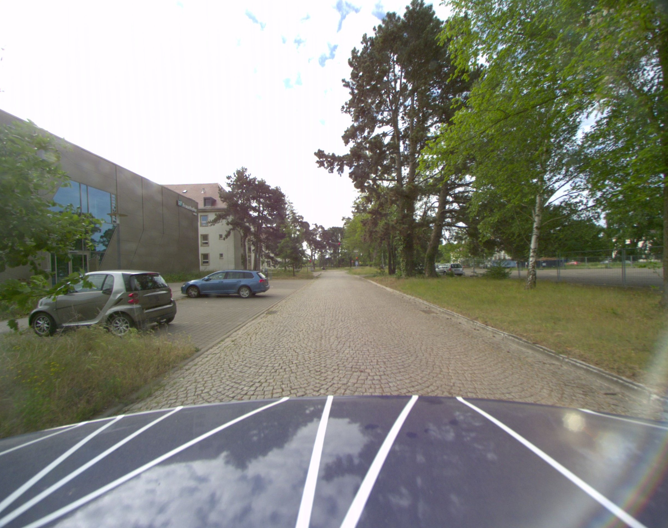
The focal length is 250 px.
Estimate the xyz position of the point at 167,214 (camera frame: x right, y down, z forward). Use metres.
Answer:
(-17.75, -5.22, 26.57)

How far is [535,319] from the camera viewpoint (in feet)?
20.6

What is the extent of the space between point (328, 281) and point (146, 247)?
57.4ft

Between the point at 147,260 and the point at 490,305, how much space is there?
27363 millimetres

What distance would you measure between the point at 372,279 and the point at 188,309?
1746 cm

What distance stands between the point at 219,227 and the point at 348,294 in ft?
125

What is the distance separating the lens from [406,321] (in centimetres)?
753

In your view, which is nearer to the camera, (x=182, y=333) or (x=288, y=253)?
(x=182, y=333)

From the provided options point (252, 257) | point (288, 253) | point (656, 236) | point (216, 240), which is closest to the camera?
point (288, 253)

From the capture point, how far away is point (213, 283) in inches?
501

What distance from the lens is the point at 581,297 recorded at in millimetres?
8796

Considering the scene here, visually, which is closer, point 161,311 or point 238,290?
point 161,311

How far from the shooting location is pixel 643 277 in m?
5.49

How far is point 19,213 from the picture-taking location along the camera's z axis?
9.22 feet

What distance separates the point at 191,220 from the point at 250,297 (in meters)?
23.5

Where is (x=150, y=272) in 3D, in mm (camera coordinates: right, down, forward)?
(-17573, 816, 23689)

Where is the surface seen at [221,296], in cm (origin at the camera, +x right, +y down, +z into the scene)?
(-585, 171, 1287)

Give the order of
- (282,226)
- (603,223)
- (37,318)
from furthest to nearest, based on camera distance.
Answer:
1. (282,226)
2. (603,223)
3. (37,318)

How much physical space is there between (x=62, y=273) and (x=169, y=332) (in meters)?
3.60

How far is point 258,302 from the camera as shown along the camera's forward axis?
1234 cm

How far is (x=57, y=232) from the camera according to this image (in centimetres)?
321

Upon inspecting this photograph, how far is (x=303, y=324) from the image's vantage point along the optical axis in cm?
741

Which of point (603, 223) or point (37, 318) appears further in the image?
point (603, 223)
